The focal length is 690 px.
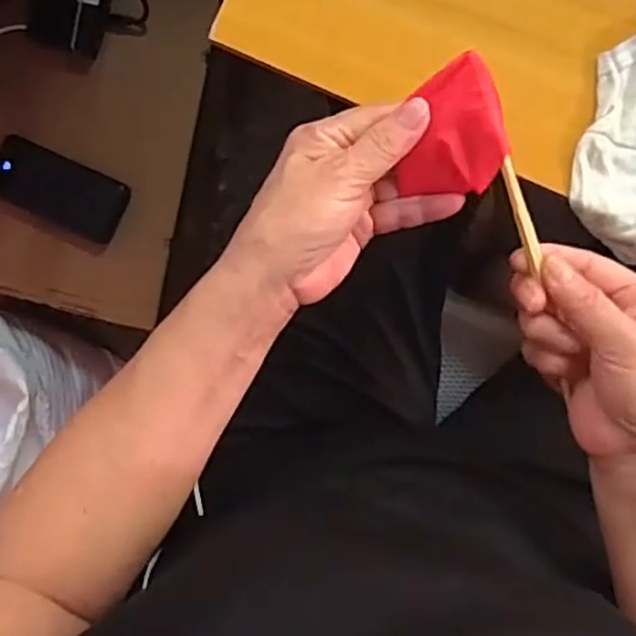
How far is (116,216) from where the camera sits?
751 millimetres

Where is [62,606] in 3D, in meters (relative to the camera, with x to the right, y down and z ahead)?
(-0.124, 0.136, 0.334)

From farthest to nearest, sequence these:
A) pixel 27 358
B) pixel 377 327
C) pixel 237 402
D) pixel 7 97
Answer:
1. pixel 27 358
2. pixel 7 97
3. pixel 377 327
4. pixel 237 402

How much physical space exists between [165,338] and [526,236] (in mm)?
193

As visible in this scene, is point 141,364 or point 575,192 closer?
point 141,364

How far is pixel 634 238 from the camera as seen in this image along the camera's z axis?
1.393 feet

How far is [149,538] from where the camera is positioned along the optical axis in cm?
36.3

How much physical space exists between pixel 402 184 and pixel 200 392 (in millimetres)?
153

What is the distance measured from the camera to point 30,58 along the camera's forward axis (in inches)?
28.07

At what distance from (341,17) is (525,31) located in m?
0.11

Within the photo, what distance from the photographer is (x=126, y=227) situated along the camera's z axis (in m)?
0.76

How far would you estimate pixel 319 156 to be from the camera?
1.126 feet

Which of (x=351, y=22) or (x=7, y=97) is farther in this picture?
(x=7, y=97)

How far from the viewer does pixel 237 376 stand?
36.2 cm

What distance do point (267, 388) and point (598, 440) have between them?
0.613 feet

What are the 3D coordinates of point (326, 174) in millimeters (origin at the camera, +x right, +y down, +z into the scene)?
(3, -72, 335)

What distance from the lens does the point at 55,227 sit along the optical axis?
0.74m

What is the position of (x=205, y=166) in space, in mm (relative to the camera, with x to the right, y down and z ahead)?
(-137, -183, 793)

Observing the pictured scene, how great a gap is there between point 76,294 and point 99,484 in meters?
0.46

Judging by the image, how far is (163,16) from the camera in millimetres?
726

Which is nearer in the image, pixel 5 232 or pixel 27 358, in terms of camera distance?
pixel 5 232

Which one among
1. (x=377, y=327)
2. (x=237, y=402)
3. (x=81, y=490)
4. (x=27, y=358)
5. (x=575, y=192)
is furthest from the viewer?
(x=27, y=358)

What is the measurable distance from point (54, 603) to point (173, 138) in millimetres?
534
